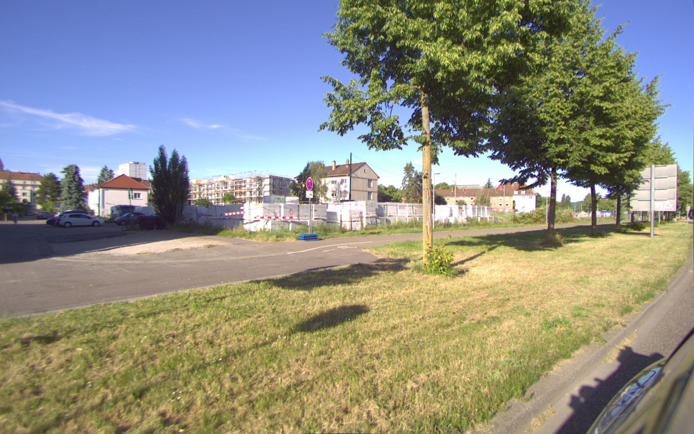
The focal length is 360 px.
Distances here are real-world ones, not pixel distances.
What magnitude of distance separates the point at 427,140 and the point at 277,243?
8653 mm

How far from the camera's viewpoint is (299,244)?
15160 mm

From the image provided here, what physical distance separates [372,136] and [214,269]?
5.30m

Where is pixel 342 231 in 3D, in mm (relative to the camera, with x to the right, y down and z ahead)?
(19, 1073, 21588)

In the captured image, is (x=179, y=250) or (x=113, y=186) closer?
(x=179, y=250)

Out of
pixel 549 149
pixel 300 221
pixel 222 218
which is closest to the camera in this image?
pixel 549 149

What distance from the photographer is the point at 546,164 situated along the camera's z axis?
53.3ft

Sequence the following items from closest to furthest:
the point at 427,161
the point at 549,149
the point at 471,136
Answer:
1. the point at 427,161
2. the point at 471,136
3. the point at 549,149

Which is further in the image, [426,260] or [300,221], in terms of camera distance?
[300,221]

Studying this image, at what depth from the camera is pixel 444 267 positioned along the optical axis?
8.38 metres

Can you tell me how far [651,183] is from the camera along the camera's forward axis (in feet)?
81.2

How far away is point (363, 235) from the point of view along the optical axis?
2012 cm

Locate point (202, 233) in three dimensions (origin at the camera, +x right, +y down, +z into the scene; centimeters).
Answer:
(-773, 112, 1988)

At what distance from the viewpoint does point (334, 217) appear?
2392 centimetres

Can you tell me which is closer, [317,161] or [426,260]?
[426,260]

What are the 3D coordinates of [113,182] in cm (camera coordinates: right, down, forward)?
(-4687, -589, 7347)

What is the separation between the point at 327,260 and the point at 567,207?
61831 mm

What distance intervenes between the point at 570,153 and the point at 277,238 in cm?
1342

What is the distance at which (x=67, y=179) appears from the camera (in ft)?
224

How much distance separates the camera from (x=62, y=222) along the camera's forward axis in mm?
38374

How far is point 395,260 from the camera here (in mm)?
10564

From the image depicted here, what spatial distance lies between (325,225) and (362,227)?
3.65 meters

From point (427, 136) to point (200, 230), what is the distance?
17.3 meters
